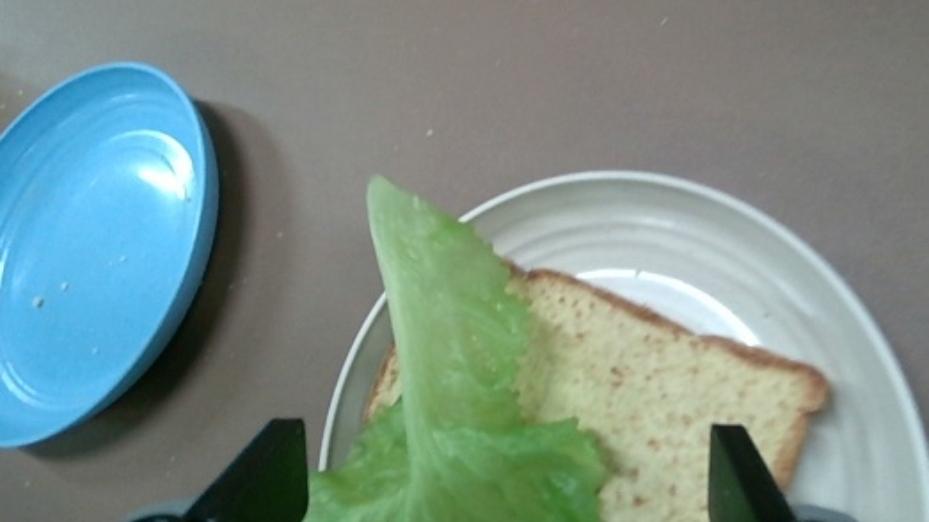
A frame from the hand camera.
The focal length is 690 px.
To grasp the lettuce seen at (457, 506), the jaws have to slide left.
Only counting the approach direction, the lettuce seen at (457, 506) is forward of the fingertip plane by 3 centimeters.
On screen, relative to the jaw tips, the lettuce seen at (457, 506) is lower.
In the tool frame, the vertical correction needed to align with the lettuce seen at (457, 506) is 4 centimeters down.
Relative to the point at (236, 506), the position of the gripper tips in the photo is higher.
